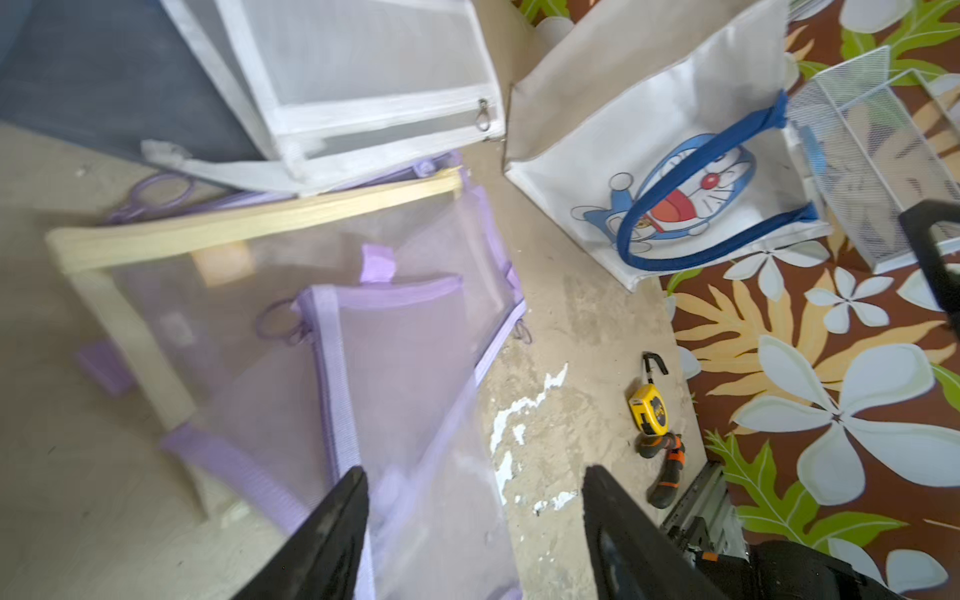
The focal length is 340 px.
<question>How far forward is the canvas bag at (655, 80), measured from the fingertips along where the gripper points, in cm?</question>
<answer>around 25.9 cm</answer>
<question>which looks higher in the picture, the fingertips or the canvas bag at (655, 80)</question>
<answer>the canvas bag at (655, 80)</answer>
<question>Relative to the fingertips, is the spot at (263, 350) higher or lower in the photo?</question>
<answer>higher</answer>
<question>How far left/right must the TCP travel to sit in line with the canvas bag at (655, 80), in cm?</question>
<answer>right: 14.6 cm</answer>
